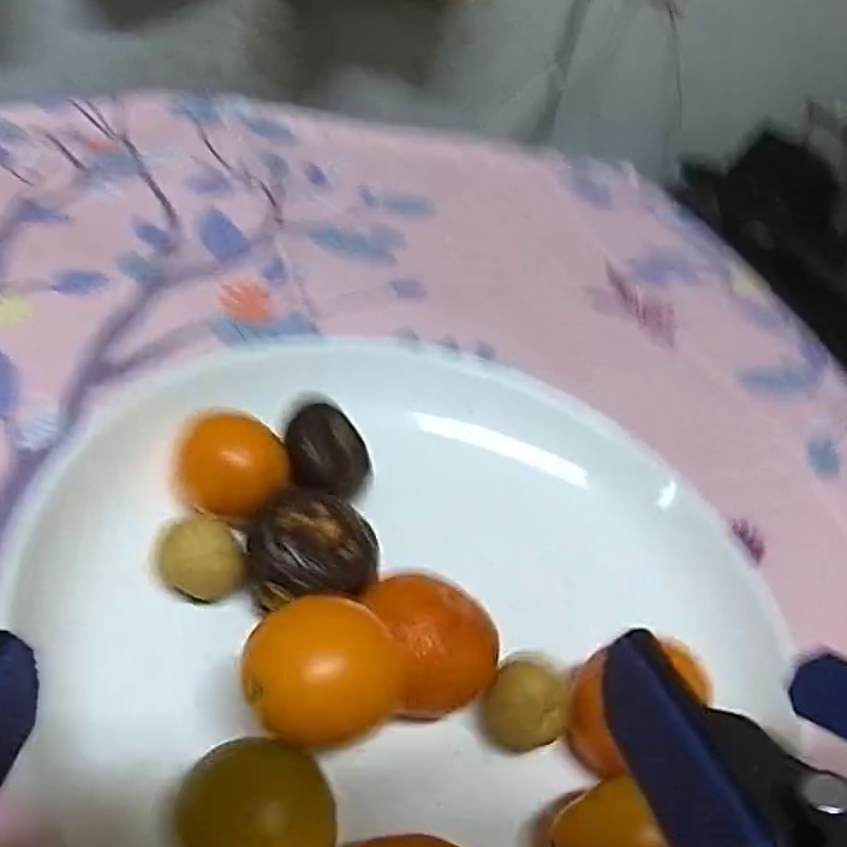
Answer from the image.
[request] Distance, the smooth orange fruit at x=324, y=660 to the white oval plate at x=505, y=487? Answer in a sentence.
[reply] The 3D distance between the smooth orange fruit at x=324, y=660 and the white oval plate at x=505, y=487 comes to 14.7cm.
[request] Can the hand, opened 1.7cm, get around the smooth orange fruit at x=324, y=660?
[reply] No.
[request] Where along the depth axis is the smooth orange fruit at x=324, y=660, counting from the camera? Answer in a sentence.
[reply] In camera coordinates, the smooth orange fruit at x=324, y=660 has a depth of 15.7cm.
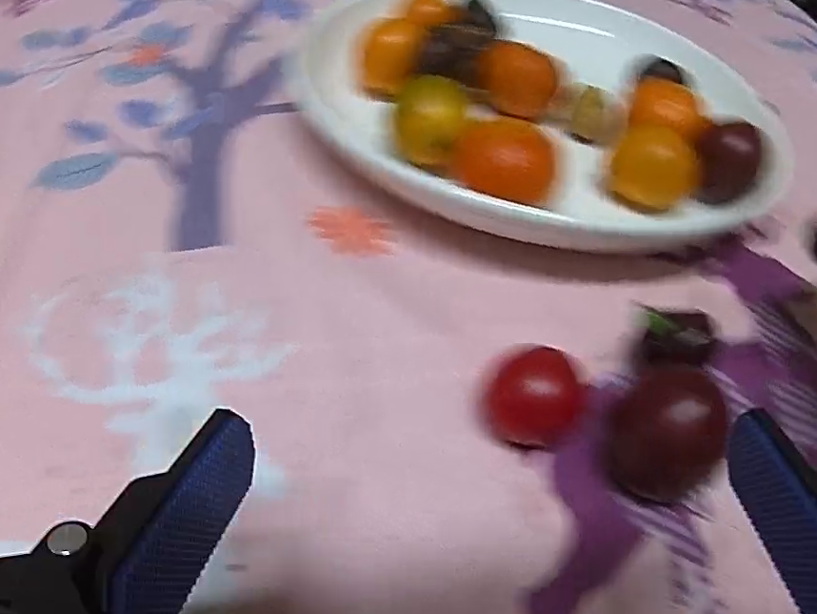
[request] Distance, the cherry tomato at x=531, y=402 to the white plate at x=600, y=41? Answer in a sentence.
[reply] The 3D distance between the cherry tomato at x=531, y=402 and the white plate at x=600, y=41 comes to 28.5cm.
[request] Can the hand, opened 5cm, get around the cherry tomato at x=531, y=402?
[reply] Yes.
[request] Where along the depth axis is the white plate, counting from the camera? Answer in a sentence.
[reply] In camera coordinates, the white plate has a depth of 36.9cm.
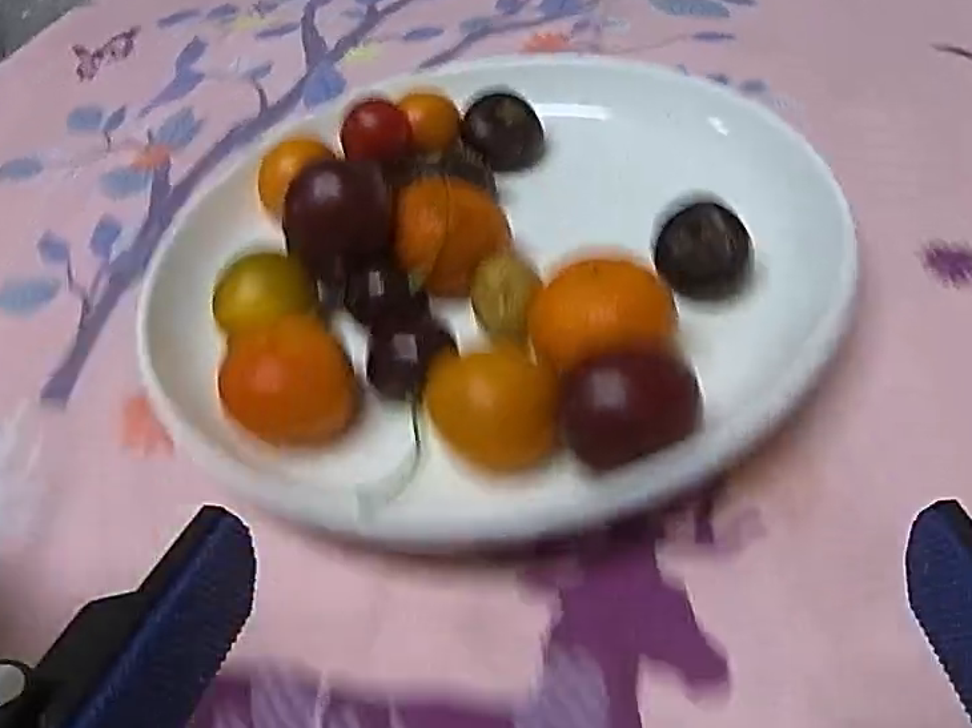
[request] Distance, the dark cherry at x=633, y=406 to the white plate at x=641, y=141? Answer in a sentence.
[reply] The 3D distance between the dark cherry at x=633, y=406 and the white plate at x=641, y=141 comes to 17.8cm.
[request] Can the hand, opened 6cm, get around the dark cherry at x=633, y=406?
[reply] Yes.
[request] Where along the depth axis is the white plate, counting from the camera? Answer in a sentence.
[reply] In camera coordinates, the white plate has a depth of 35.4cm.
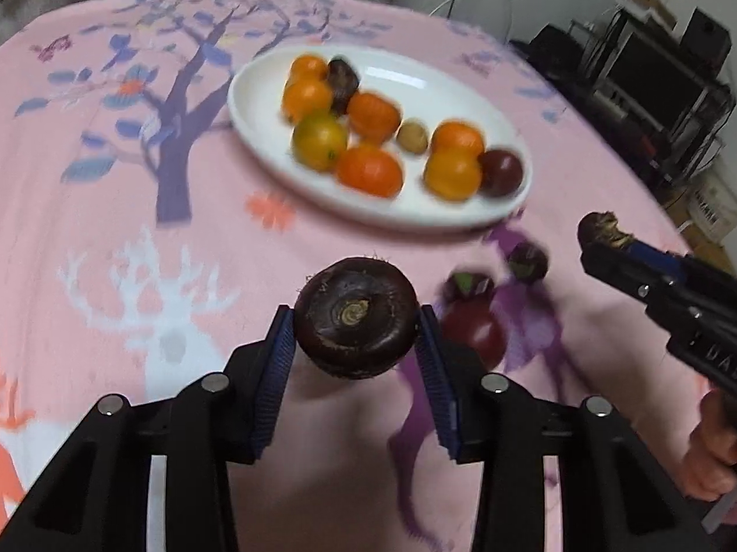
[request] Distance, the round dark brown fruit at x=357, y=310 to the white oval plate at x=428, y=95? Answer in a sentence.
[reply] The 3D distance between the round dark brown fruit at x=357, y=310 and the white oval plate at x=428, y=95 comes to 31.0cm.
[request] Can the hand, opened 3cm, get around the round dark brown fruit at x=357, y=310?
[reply] No.
[request] Where along the depth axis is the white oval plate, counting from the camera? Answer in a sentence.
[reply] In camera coordinates, the white oval plate has a depth of 35.9cm.
